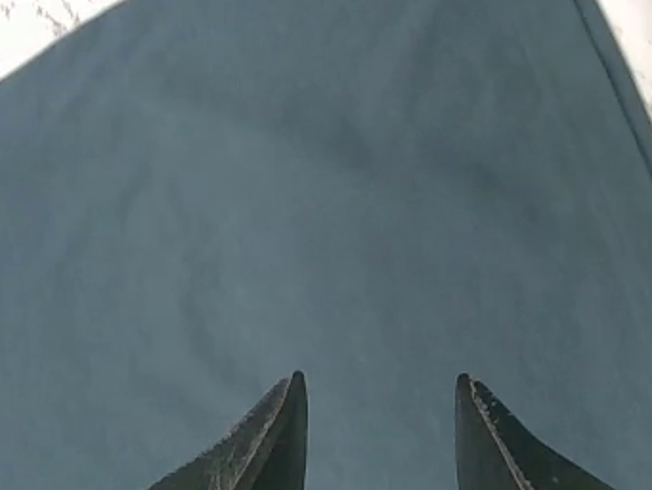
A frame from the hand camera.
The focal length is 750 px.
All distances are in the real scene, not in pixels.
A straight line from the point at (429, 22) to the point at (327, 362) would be 0.139 m long.
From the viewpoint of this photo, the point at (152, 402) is 0.328 m away.
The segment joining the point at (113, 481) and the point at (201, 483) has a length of 0.262 m.
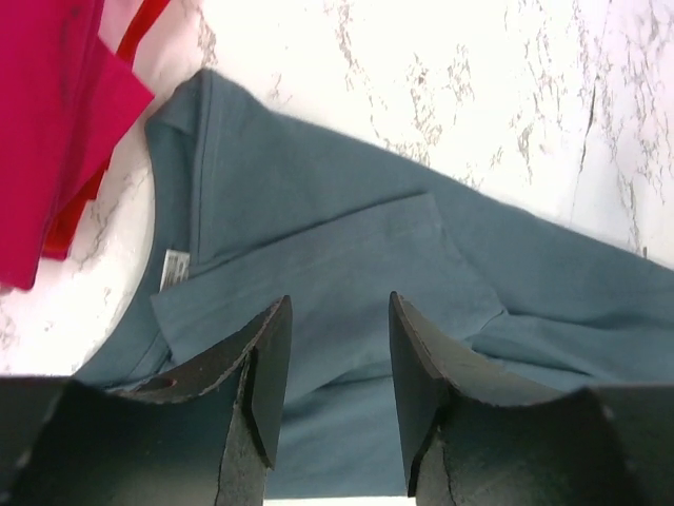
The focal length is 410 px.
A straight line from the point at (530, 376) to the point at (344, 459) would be 0.169 m long.
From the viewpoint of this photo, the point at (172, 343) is 0.222 m away.
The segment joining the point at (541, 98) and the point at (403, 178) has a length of 0.170 m.
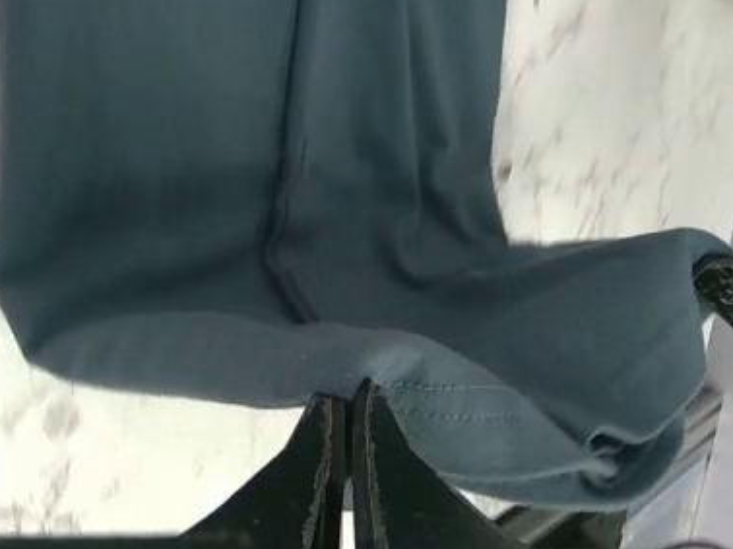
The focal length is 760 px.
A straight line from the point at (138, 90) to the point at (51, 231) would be 0.051 m long.
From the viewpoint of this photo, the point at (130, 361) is 0.212 m away.
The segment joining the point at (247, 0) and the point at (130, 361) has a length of 0.125 m.
